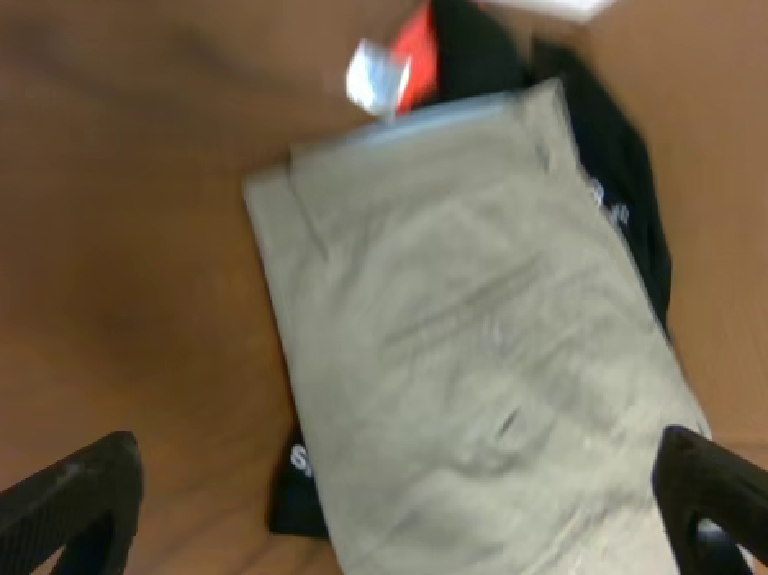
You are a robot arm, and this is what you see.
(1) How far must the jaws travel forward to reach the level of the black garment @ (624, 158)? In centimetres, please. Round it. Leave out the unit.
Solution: 35
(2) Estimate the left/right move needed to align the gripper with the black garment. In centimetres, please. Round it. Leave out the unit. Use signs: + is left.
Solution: -18
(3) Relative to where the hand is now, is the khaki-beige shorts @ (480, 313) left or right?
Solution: right
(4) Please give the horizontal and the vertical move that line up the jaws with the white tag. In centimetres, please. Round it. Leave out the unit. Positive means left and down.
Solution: [0, -5]
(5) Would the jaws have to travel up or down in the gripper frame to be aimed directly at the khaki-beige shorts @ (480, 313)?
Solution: down
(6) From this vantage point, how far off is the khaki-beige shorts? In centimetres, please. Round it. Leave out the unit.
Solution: 31
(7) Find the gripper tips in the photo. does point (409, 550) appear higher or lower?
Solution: lower
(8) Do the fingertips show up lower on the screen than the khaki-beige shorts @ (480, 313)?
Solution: yes
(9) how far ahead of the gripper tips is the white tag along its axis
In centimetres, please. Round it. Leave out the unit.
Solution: 30
